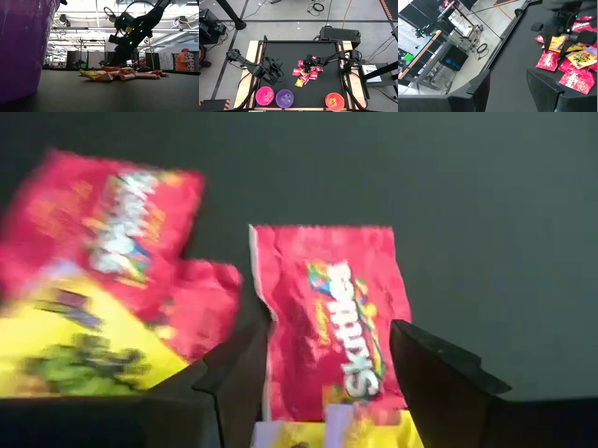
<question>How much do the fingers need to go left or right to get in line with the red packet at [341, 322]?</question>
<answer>0.6 cm to the right</answer>
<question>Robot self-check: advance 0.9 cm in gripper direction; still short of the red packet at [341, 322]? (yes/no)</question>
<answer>Yes</answer>
